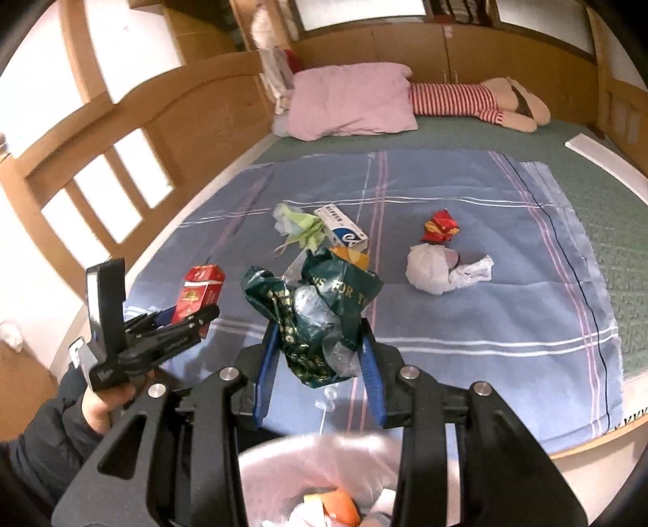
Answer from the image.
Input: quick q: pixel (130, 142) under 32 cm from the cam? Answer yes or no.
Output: no
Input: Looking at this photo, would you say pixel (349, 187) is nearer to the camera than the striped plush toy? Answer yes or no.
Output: yes
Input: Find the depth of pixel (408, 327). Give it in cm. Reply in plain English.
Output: It's roughly 29.4 cm from the lens.
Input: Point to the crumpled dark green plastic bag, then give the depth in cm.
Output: (314, 312), 10.7 cm
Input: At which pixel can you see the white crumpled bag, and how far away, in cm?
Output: (438, 270), 28.0 cm
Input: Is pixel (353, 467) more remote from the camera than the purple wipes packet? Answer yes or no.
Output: I can't find the purple wipes packet in this picture.
